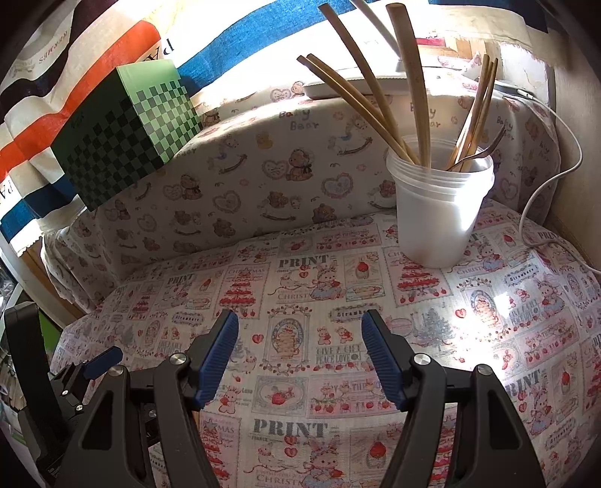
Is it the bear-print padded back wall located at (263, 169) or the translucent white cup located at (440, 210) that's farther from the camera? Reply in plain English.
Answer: Of the bear-print padded back wall located at (263, 169) and the translucent white cup located at (440, 210), the more distant from the viewpoint is the bear-print padded back wall.
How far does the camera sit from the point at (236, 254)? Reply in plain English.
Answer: The photo places the point at (236, 254) at a depth of 11.0 inches.
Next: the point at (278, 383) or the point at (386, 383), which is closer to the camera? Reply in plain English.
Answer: Looking at the point at (278, 383) and the point at (386, 383), the camera sits closer to the point at (386, 383).
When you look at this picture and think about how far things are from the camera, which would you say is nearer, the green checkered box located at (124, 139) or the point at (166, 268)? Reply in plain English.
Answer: Looking at the green checkered box located at (124, 139) and the point at (166, 268), the camera sits closer to the green checkered box located at (124, 139).
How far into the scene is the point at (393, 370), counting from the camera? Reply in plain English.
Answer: The distance from the camera to the point at (393, 370) is 2.8 inches.
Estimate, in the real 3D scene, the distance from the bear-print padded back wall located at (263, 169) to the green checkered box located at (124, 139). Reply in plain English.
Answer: The straight-line distance between the bear-print padded back wall located at (263, 169) and the green checkered box located at (124, 139) is 6.4 inches.
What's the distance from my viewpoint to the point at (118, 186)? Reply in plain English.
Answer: Seen from the camera, the point at (118, 186) lies at a depth of 8.3 inches.
